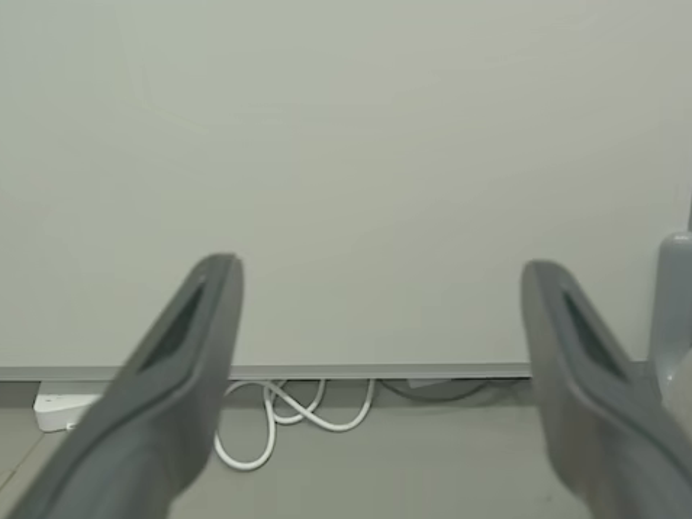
Q1. Pixel (395, 496) — depth?
1) 75.0 centimeters 2) 40.6 centimeters
A1. 1

Q2. Pixel (479, 497) — depth?
1) 306.1 centimeters 2) 150.0 centimeters 3) 73.5 centimeters
A2. 3

Q3. Pixel (193, 39) — depth?
1) 66.4 centimeters 2) 113.8 centimeters
A3. 1

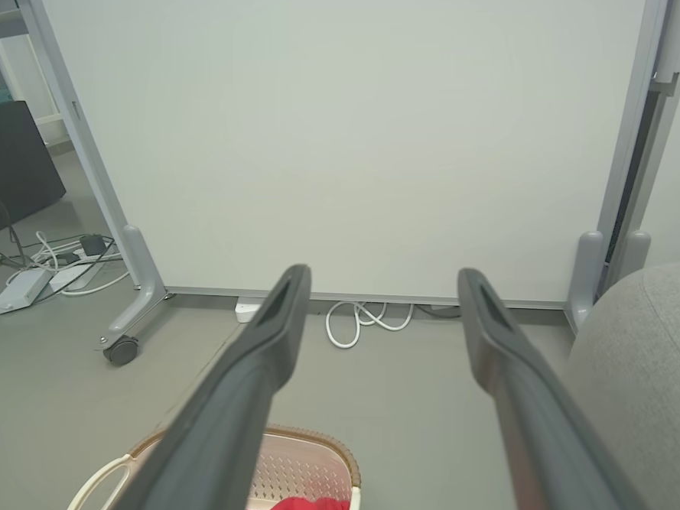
Q4. Pixel (85, 461) — depth?
1) 65.1 centimeters 2) 36.9 centimeters
A4. 1

Q5. Pixel (671, 398) — depth?
1) 16.2 centimeters 2) 24.4 centimeters 3) 36.7 centimeters
A5. 2

Q6. Pixel (551, 231) — depth?
1) 63.3 centimeters 2) 35.6 centimeters
A6. 1

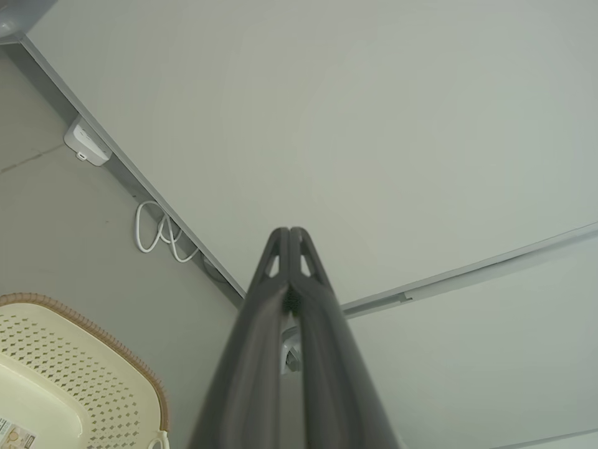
Q7. Pixel (88, 236) — depth?
1) 60.1 centimeters 2) 105.4 centimeters 3) 185.0 centimeters
A7. 1

Q8. Pixel (420, 55) — depth?
1) 111.5 centimeters 2) 77.2 centimeters 3) 53.4 centimeters 4) 36.9 centimeters
A8. 3

Q9. Pixel (2, 140) — depth?
1) 106.0 centimeters 2) 50.9 centimeters
A9. 2

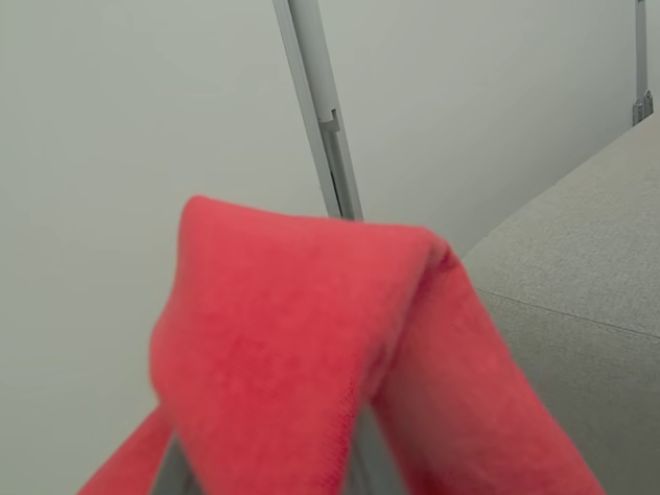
Q10. Pixel (309, 69) — depth?
1) 73.7 centimeters 2) 149.7 centimeters 3) 36.3 centimeters 4) 17.8 centimeters
A10. 1

Q11. Pixel (407, 166) — depth?
1) 241.4 centimeters 2) 147.8 centimeters 3) 90.5 centimeters
A11. 3

Q12. Pixel (651, 111) — depth?
1) 150.7 centimeters 2) 324.5 centimeters
A12. 1

